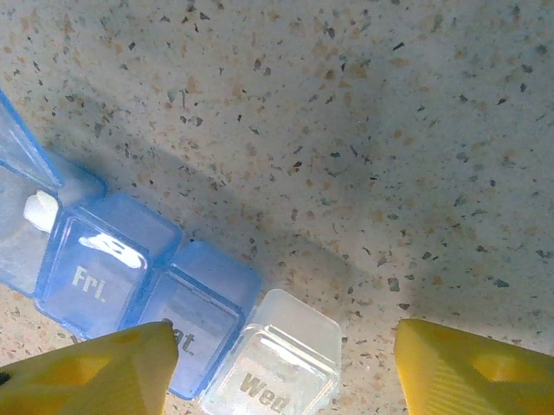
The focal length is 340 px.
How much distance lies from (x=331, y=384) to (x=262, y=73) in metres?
0.08

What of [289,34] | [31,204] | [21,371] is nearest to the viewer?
[21,371]

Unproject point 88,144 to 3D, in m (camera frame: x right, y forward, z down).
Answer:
(-0.060, 0.106, -0.021)

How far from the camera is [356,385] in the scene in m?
0.11

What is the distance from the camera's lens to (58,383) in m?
0.07

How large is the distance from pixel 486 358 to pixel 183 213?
0.286 ft

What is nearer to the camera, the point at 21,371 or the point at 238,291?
the point at 21,371

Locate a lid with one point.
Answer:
[22,156]

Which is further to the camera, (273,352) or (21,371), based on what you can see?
(273,352)

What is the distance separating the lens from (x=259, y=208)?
0.10 metres

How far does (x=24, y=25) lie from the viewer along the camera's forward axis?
0.10 m

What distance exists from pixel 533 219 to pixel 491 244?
0.01 meters

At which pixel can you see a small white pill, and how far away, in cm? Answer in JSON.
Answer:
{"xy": [41, 210], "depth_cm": 10.6}

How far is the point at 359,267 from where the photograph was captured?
0.326 ft

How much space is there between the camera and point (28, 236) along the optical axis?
10.8cm

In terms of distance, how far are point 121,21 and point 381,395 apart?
13.9 cm

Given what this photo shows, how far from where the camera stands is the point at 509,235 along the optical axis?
0.289 ft

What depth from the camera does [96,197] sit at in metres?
0.10

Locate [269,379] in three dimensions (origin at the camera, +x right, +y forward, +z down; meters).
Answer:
(-0.002, 0.090, 0.045)
